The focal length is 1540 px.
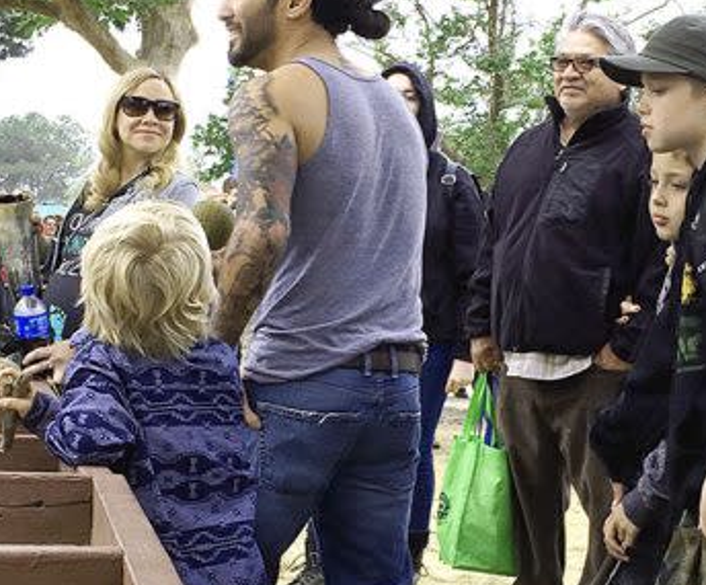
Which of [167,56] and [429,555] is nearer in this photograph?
[429,555]

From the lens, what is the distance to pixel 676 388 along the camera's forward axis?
310cm

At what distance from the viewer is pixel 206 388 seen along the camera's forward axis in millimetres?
3353

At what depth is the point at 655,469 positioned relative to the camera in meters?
3.36

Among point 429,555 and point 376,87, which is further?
point 429,555

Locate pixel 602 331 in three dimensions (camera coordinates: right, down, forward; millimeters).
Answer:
(851, 134, 5287)

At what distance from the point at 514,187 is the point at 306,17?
2043mm

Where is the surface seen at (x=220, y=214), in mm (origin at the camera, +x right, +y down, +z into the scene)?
(-475, -278, 5556)

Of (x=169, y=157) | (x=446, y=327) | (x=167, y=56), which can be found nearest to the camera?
(x=169, y=157)

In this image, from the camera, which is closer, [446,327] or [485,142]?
[446,327]

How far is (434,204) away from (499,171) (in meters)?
0.90

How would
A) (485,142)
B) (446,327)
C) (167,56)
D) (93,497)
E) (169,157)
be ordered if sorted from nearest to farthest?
(93,497) → (169,157) → (446,327) → (167,56) → (485,142)

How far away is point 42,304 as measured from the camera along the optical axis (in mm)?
5493

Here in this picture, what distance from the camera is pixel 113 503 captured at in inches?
118

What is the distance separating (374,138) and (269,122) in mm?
288

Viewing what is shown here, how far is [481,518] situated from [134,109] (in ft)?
6.73

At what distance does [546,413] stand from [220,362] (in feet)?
7.87

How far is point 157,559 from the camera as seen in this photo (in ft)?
8.19

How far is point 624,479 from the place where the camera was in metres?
3.68

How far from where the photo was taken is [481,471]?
5832 mm

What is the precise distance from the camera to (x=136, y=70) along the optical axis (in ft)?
16.4

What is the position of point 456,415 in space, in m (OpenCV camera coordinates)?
(0.93, 1.11, 13.83)

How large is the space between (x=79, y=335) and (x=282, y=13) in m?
0.91
